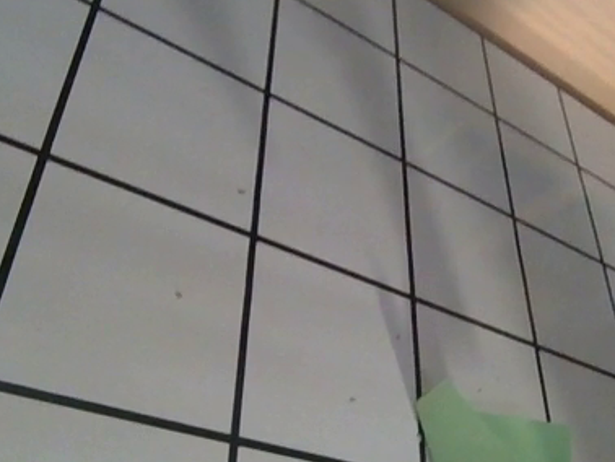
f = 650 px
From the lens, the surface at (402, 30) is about 49.5 cm away.
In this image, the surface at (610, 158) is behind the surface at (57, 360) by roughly 37.5 cm.
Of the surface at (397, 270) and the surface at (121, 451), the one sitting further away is the surface at (397, 270).
